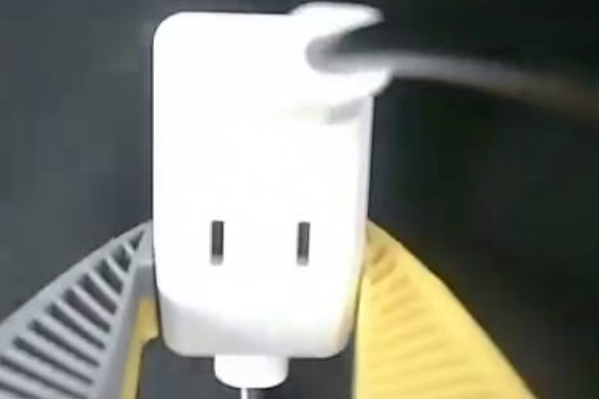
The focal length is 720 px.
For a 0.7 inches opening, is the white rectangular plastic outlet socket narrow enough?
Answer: no
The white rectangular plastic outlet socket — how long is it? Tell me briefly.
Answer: Around 2.1 inches long.
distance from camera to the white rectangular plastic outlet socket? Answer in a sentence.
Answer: The depth is 4.2 inches.
